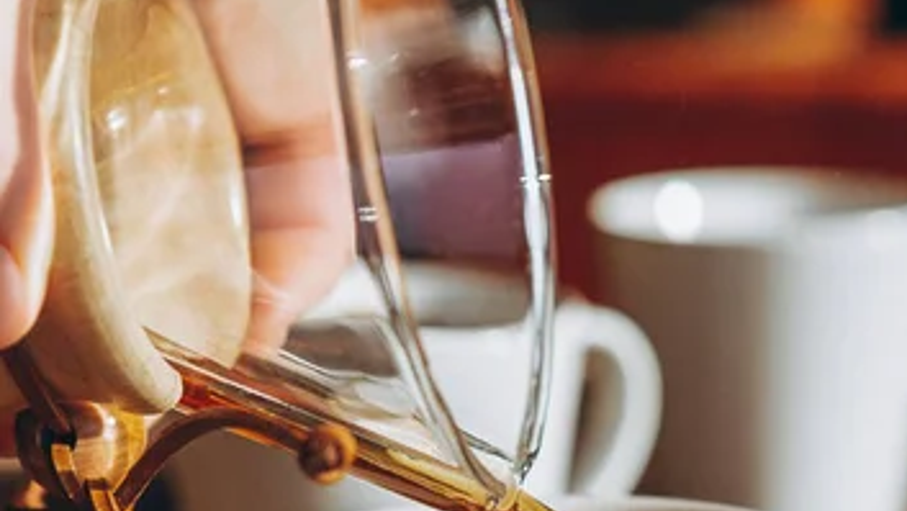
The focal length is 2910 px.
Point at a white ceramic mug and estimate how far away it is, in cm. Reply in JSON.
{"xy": [479, 391], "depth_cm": 56.4}
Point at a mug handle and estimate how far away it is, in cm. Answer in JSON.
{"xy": [615, 401], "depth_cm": 62.7}
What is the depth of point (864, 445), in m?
0.684
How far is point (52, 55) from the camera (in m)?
0.435
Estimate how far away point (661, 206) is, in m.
0.758
